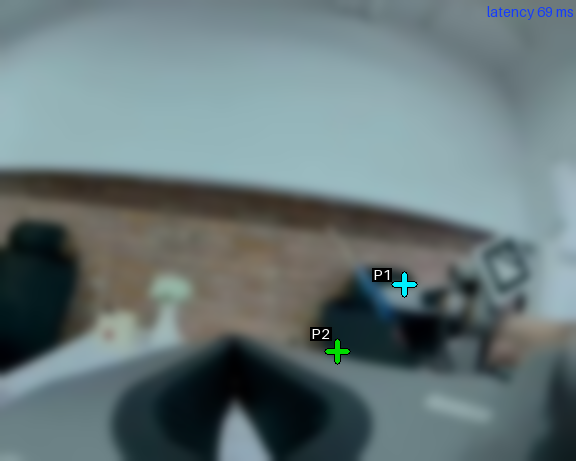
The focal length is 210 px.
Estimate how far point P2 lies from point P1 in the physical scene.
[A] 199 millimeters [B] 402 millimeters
[B] 402 millimeters
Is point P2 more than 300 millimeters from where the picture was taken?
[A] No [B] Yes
[B] Yes
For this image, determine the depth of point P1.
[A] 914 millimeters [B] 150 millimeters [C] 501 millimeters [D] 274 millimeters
[A] 914 millimeters
